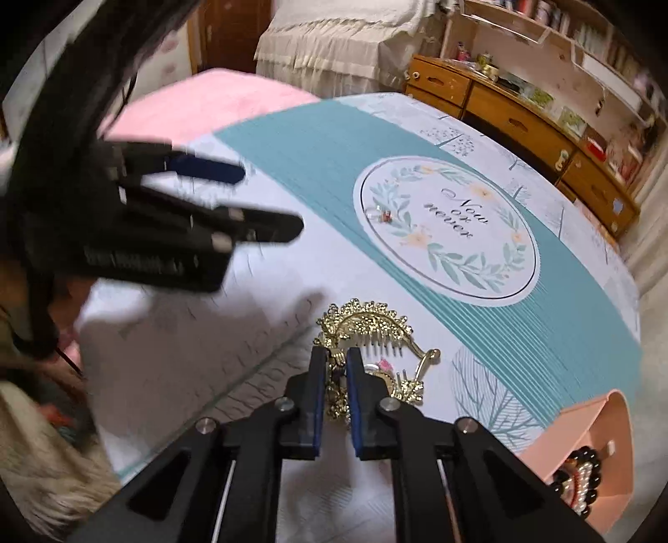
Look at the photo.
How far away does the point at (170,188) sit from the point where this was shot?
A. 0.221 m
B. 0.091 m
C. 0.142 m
A.
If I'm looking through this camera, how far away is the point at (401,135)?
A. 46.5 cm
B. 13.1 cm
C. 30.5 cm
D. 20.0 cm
C.
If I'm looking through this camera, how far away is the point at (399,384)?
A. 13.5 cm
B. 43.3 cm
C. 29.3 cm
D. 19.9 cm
A.
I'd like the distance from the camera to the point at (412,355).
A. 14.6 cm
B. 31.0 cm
A.
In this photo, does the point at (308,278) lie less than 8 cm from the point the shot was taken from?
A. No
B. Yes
A.
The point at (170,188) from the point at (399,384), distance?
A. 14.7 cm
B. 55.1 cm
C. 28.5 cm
C.
